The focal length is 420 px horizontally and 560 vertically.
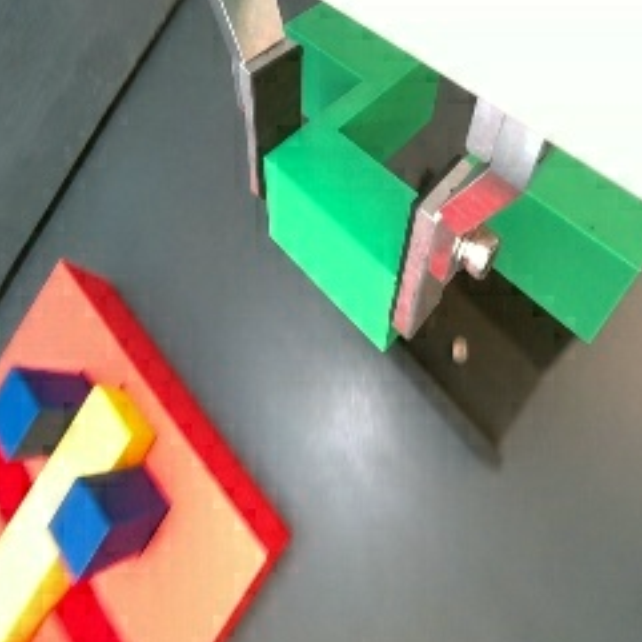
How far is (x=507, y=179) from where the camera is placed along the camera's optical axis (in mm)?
102

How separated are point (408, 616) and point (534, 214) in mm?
217

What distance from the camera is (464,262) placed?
4.46 inches

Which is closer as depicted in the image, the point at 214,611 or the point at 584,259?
the point at 584,259

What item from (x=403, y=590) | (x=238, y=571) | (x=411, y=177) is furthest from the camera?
(x=411, y=177)

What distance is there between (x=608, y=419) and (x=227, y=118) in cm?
33.3

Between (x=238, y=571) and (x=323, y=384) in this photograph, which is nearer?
(x=238, y=571)

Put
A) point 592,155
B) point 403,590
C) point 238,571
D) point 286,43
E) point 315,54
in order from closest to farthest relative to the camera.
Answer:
point 592,155
point 286,43
point 315,54
point 238,571
point 403,590

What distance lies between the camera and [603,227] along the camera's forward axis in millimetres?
148

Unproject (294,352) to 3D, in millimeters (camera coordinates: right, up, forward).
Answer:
(-20, -18, 320)

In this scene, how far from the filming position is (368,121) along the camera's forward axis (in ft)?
0.60

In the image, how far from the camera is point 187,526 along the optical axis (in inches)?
10.45

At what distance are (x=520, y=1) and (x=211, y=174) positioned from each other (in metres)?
0.33

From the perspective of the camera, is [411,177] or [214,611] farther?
[411,177]

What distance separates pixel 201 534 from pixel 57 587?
4.21 inches

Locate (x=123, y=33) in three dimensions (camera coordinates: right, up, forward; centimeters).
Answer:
(-17.9, 19.6, 37.0)

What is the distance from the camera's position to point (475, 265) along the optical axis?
0.11 meters

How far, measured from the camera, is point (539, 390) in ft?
0.91

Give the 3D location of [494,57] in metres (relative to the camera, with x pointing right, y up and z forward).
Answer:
(0.028, 0.032, 0.067)

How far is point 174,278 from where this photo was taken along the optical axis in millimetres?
352

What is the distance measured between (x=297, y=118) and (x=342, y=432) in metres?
0.18

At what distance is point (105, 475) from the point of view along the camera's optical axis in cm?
24.3

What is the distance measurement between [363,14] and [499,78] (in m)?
0.03
